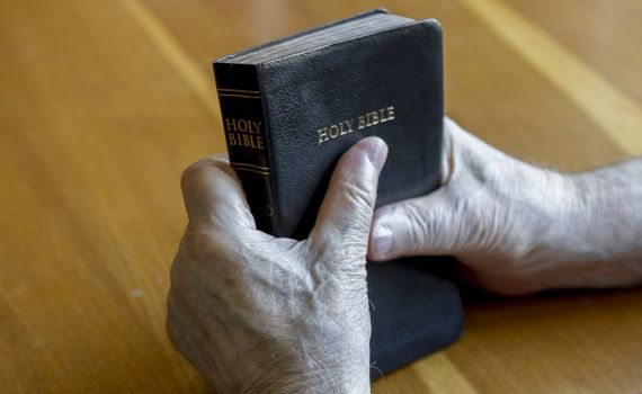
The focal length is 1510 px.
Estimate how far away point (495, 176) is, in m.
0.802
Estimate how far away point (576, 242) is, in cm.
82.3
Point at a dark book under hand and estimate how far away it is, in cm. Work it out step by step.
Location: (322, 125)
Opposite edges: (305, 34), (420, 355)
Size in pixels = sqrt((420 - 305)**2 + (355 - 34)**2) = 341 px
Actual size ~ 16.5 cm
Distance from the camera = focal length * actual size / size in pixels = 1510 * 16.5 / 341 = 73.1 cm
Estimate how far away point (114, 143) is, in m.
0.945
